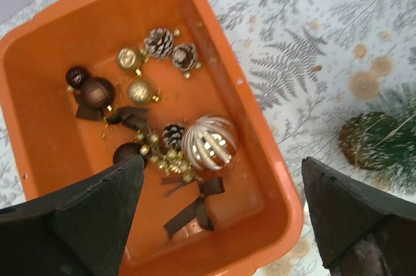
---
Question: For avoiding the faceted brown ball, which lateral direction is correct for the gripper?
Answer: right

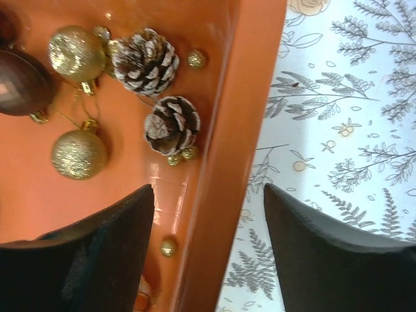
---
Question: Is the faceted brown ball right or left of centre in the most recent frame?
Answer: left

